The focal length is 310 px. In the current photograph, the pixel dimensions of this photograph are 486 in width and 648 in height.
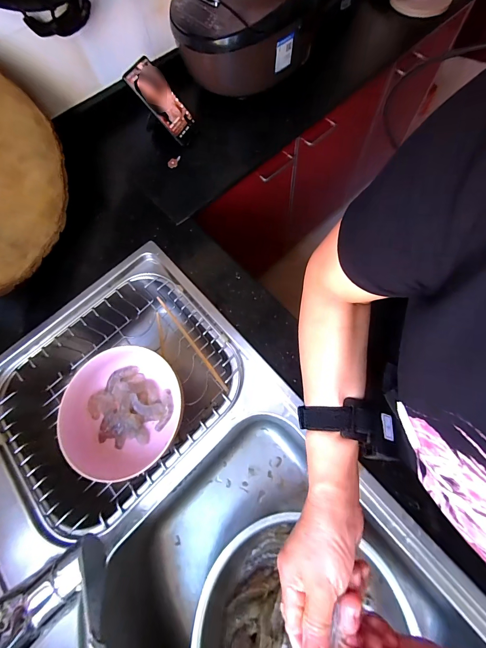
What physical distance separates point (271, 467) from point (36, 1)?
0.88m

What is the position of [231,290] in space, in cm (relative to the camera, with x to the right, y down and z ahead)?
(-1.9, -6.9, 53.2)

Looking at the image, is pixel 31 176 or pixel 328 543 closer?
pixel 328 543

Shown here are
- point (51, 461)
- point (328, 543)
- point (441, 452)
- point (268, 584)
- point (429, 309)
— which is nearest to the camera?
point (429, 309)

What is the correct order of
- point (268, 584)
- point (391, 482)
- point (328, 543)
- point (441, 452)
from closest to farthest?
point (441, 452), point (328, 543), point (391, 482), point (268, 584)

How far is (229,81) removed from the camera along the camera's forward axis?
1.844 feet

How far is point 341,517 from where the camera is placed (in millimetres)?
305

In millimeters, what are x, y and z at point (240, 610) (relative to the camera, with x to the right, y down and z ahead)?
(-2, 442, 592)

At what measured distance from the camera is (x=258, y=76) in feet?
1.84

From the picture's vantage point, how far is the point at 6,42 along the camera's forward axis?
0.46 m

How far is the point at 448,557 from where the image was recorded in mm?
429

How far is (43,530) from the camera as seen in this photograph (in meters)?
0.48

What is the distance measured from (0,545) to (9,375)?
8.95 inches

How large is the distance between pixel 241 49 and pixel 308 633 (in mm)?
801

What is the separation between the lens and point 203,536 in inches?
25.50

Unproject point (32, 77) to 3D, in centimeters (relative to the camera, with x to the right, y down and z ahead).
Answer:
(-41.0, -48.5, 52.1)

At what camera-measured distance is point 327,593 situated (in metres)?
0.30

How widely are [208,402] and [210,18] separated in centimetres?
70.7

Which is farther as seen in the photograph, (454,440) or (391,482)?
(391,482)

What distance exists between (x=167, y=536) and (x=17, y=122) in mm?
771

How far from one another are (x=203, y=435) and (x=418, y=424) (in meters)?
0.34

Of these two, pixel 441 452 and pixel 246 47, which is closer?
pixel 441 452

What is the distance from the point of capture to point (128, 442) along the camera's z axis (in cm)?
53.7
